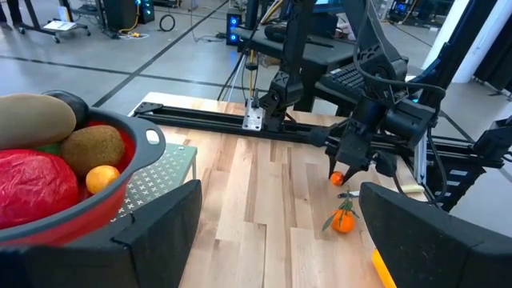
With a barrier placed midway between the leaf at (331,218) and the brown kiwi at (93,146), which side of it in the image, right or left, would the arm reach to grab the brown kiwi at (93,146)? left
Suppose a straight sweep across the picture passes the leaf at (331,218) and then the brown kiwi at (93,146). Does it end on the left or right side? left
